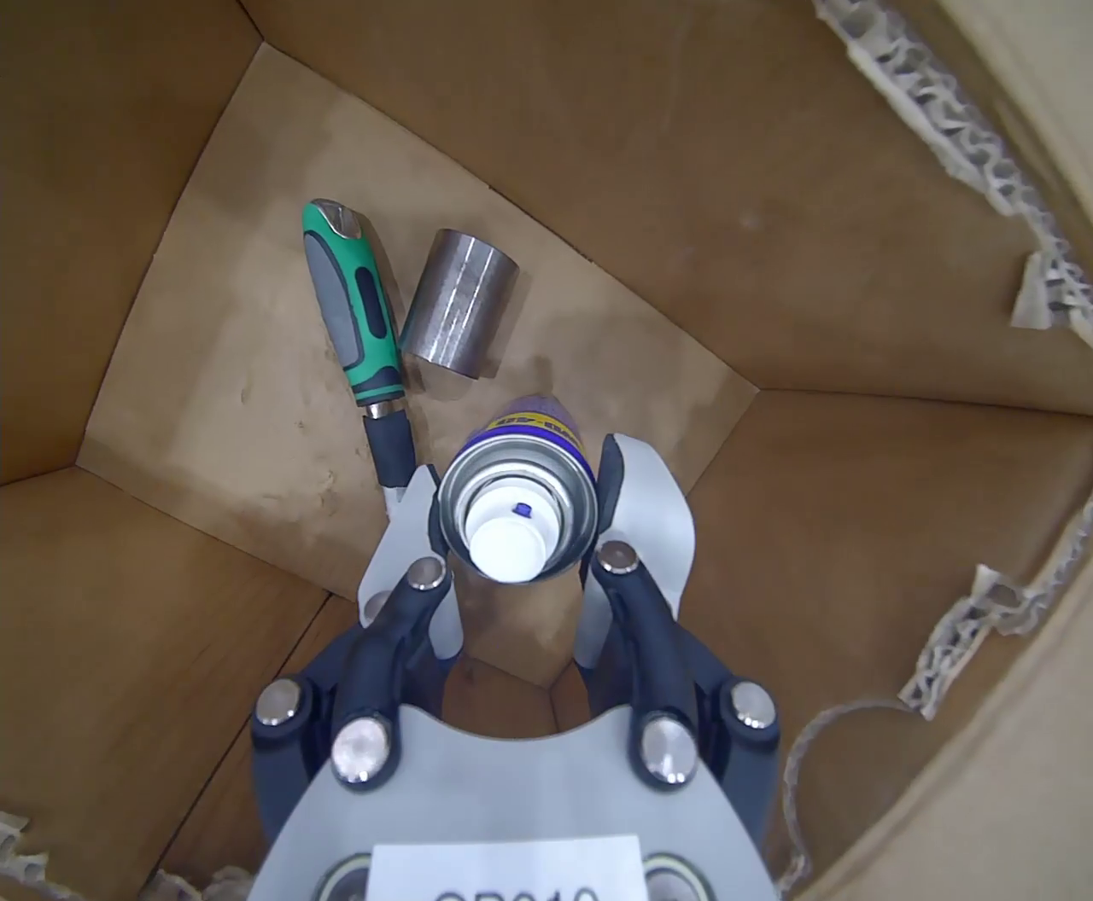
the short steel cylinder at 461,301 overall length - 5.7 centimetres
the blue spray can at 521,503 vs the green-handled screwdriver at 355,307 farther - The green-handled screwdriver
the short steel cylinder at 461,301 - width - 3.9 centimetres
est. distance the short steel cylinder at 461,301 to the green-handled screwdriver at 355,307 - 4.6 centimetres
